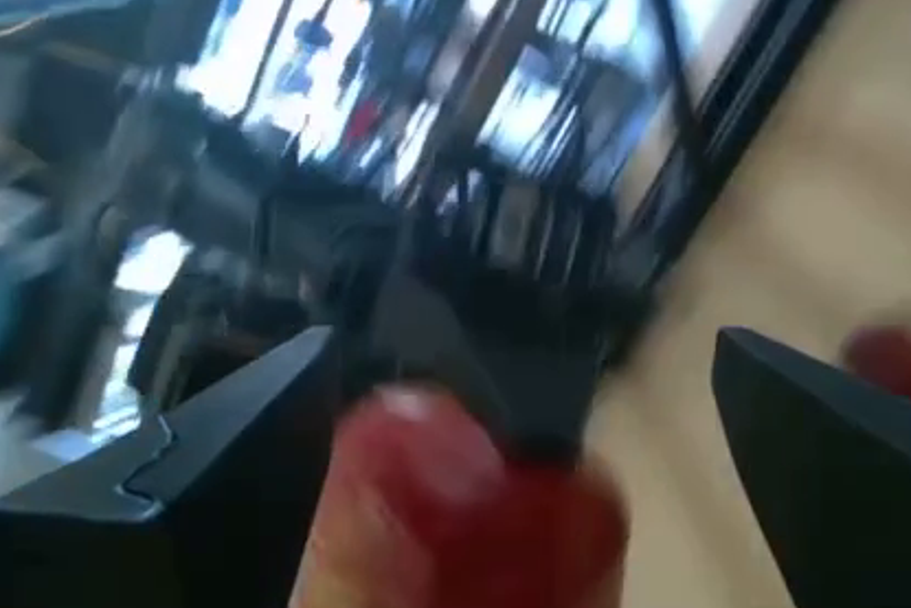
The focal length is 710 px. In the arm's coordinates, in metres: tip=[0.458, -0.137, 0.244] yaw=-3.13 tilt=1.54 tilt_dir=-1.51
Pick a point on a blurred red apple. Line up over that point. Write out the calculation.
Blurred red apple: pixel (459, 490)
Where the gripper would land: right of the picture
Error right in the picture ≈ -0.024 m
Error up in the picture ≈ -0.006 m
Picture right, in the arm's axes = (cos(yaw), sin(yaw)) = (cos(-3.13), sin(-3.13)) = (-1.000, -0.012)
Picture up, in the arm's axes = (-sin(yaw), cos(yaw)) = (0.012, -1.000)
Move = error right × picture right + error up × picture up = -0.024 × (-1.000, -0.012) + (-0.006) × (0.012, -1.000) = (0.024, 0.006) m
Goal = tip + move = (0.458, -0.137) + (0.024, 0.006) = (0.482, -0.131) m
Length of the move = √(0.024² + 0.006²) = 0.025 m
Lined up before the move (within 0.02 m)? 0.025 ≥ 0.02, so no
